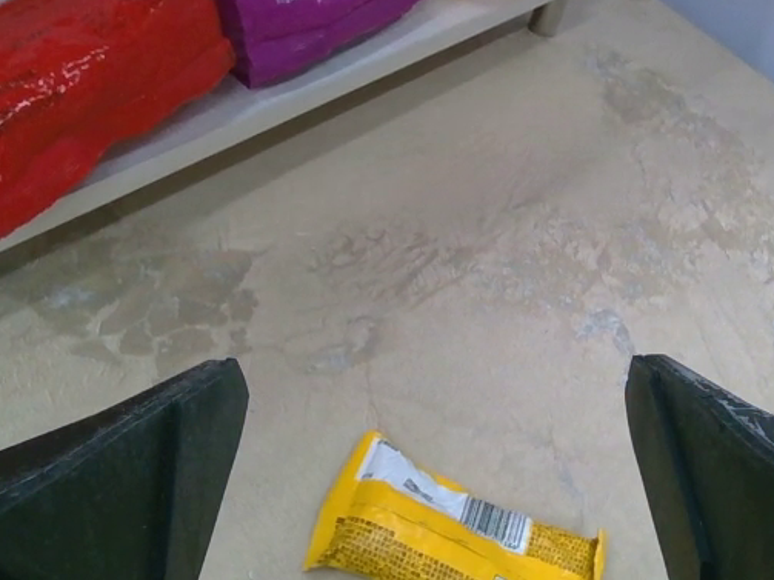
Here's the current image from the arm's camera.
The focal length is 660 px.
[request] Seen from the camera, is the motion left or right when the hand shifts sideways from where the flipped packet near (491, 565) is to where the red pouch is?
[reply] left
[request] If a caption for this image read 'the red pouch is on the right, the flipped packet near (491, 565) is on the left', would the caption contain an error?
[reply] yes
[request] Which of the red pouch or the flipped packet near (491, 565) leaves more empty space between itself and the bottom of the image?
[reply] the red pouch
